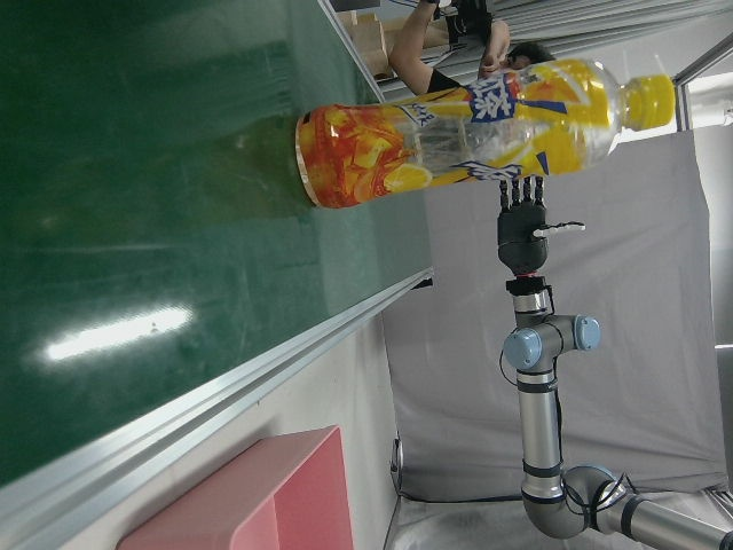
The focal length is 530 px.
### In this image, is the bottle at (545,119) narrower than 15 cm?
Yes.

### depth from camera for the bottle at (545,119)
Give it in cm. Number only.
30.3

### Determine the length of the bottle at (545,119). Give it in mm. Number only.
225

